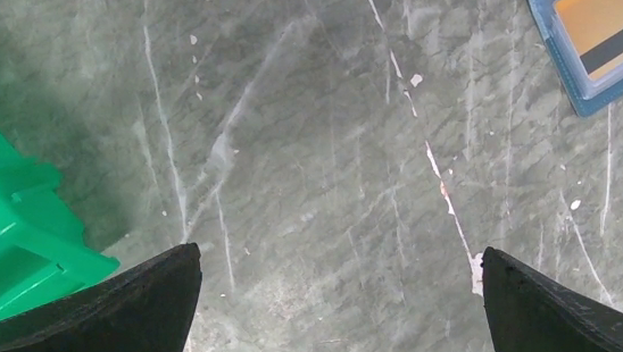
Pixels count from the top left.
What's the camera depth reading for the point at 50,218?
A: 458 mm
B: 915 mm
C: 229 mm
C
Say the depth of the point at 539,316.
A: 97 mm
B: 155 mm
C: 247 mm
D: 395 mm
A
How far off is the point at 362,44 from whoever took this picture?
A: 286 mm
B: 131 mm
A
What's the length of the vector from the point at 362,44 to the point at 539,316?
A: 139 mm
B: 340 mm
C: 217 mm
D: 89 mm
C
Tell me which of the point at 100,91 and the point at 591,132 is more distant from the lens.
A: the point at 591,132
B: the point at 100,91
A
